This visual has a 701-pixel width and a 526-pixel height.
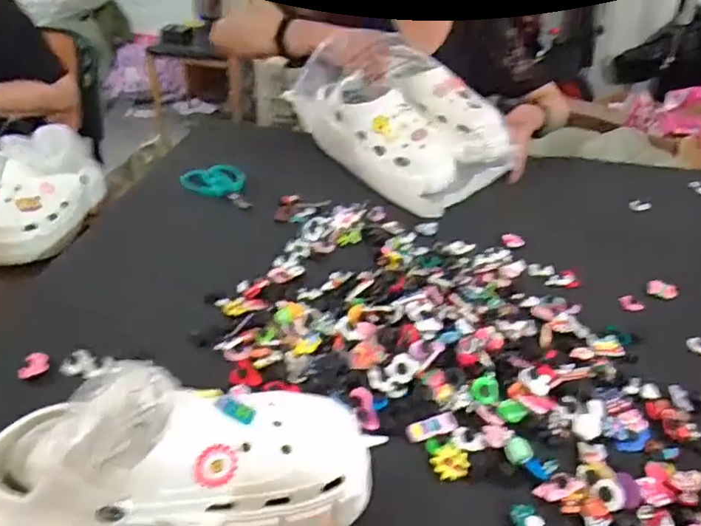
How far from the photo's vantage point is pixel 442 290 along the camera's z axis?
649 mm

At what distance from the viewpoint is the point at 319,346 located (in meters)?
0.578

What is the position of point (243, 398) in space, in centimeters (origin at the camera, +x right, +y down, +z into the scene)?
(-7.5, 9.5, 41.7)

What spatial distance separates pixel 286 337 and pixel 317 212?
261 millimetres

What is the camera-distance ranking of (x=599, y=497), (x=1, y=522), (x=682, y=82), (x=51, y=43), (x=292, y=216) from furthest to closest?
(x=682, y=82) → (x=51, y=43) → (x=292, y=216) → (x=599, y=497) → (x=1, y=522)

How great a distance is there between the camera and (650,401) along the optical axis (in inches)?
21.29

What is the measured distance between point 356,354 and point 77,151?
25.76 inches

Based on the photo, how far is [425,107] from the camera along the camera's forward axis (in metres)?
0.888

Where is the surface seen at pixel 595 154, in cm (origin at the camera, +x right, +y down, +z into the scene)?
(61.3, -27.2, 143.3)

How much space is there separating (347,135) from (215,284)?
0.966ft

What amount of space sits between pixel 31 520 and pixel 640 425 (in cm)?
46.7

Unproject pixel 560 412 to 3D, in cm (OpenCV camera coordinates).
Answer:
(18.8, 13.4, 51.6)

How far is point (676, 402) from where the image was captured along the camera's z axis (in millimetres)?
528

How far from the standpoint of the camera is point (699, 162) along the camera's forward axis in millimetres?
2267

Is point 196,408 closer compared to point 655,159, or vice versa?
point 196,408

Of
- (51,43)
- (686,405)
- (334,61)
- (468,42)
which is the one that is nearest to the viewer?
(686,405)

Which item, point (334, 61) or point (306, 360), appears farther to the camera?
point (334, 61)

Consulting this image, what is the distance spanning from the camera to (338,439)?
0.421 metres

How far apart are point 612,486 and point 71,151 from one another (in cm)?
87.8

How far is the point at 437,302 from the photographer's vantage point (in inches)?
24.39

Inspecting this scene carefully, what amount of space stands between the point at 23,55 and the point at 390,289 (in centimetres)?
107.0

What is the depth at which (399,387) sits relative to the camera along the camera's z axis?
1.779ft

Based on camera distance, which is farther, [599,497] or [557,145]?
[557,145]
